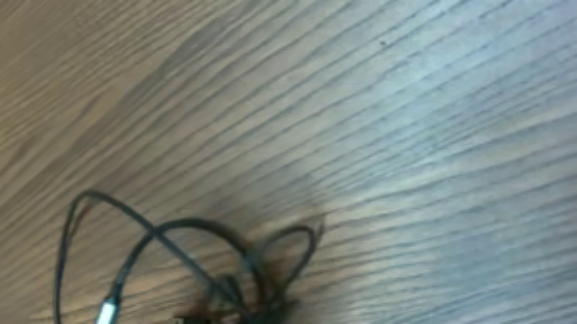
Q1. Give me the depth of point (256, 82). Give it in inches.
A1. 14.2

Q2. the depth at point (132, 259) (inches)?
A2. 16.2

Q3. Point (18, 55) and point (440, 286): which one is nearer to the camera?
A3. point (440, 286)

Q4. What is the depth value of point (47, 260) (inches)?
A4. 17.5

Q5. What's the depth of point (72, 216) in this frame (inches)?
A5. 16.8

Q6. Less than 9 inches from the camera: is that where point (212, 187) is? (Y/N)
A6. N

